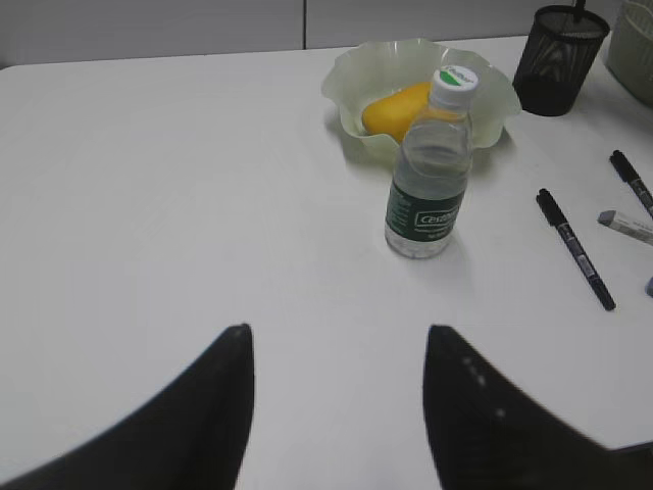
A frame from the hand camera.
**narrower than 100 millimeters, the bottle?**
Yes.

